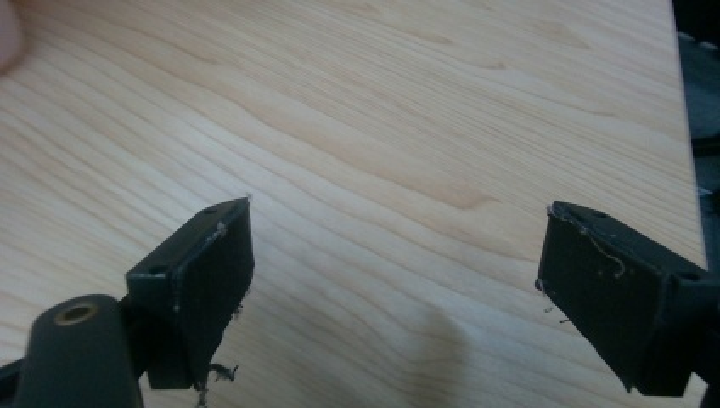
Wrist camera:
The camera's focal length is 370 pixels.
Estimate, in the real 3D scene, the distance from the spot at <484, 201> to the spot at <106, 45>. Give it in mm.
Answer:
176
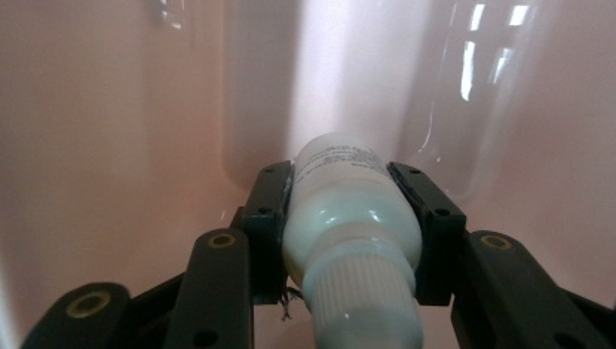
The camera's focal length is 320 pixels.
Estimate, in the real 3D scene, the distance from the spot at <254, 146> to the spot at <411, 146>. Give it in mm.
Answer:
84
